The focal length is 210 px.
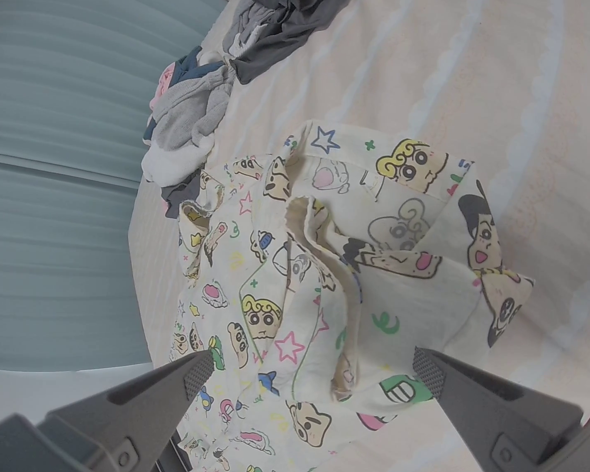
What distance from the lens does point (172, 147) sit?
34.5 centimetres

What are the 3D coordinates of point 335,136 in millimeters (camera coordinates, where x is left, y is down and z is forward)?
(-31, -80, 161)

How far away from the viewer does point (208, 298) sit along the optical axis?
0.894ft

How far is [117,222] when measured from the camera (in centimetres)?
116.9

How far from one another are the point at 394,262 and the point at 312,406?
0.123m

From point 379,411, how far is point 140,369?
239.1 centimetres

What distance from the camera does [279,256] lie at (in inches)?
7.82

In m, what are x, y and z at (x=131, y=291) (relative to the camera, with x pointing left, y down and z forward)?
(1.270, 0.414, 1.409)

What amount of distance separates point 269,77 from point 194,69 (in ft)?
0.679

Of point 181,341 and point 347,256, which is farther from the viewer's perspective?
point 181,341

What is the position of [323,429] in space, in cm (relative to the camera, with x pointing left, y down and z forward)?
(-1.9, 14.3, 12.3)

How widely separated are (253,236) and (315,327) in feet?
0.426

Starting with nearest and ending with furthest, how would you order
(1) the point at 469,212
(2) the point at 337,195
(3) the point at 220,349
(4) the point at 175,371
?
1. (4) the point at 175,371
2. (1) the point at 469,212
3. (2) the point at 337,195
4. (3) the point at 220,349

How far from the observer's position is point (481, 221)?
0.293 ft

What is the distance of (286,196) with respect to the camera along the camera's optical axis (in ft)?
0.623

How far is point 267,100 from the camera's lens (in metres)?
0.275

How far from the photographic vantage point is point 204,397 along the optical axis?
274mm

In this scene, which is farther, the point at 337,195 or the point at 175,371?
the point at 337,195

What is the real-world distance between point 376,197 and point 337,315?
87mm

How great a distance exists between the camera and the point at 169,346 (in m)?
0.419

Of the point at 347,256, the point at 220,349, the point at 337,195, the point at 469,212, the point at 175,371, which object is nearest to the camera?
the point at 175,371

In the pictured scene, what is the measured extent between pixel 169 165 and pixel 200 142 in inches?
2.74

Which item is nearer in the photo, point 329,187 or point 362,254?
point 362,254
